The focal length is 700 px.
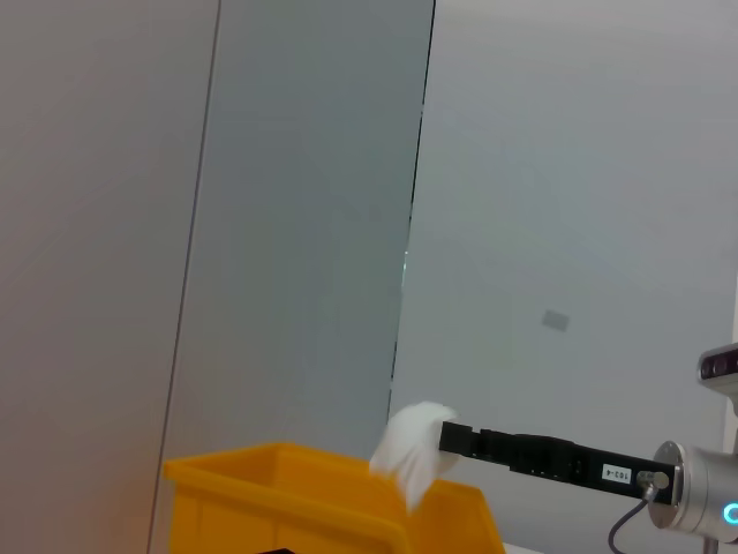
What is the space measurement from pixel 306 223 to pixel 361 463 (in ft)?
0.873

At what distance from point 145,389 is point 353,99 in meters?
0.409

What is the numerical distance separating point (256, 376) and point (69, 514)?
215 millimetres

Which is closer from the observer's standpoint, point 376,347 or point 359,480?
point 359,480

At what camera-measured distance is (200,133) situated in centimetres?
57.9

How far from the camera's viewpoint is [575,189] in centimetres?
88.9

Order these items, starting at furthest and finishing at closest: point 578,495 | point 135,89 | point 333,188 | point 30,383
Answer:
point 578,495 > point 333,188 > point 135,89 > point 30,383

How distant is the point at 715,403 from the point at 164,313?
64.4cm

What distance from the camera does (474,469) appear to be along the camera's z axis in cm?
89.1

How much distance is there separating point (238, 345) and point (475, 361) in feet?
1.216

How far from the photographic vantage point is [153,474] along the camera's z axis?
56.1 cm

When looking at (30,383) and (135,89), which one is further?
(135,89)

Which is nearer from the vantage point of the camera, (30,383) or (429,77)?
(30,383)

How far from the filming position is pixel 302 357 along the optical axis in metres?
0.733

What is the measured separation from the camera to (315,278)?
745mm

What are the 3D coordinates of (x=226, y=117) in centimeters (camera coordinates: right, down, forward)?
(-11.6, -14.1, 60.6)

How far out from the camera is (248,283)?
0.648m

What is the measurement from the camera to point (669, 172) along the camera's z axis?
0.863 m

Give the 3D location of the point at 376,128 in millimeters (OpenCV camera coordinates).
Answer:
(18, -182, 841)

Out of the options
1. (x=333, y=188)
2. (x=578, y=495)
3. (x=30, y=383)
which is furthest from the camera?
(x=578, y=495)

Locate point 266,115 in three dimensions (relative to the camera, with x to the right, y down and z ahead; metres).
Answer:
(-0.088, -0.153, 0.655)

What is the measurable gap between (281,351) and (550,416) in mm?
371

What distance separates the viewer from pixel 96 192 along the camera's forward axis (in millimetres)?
494
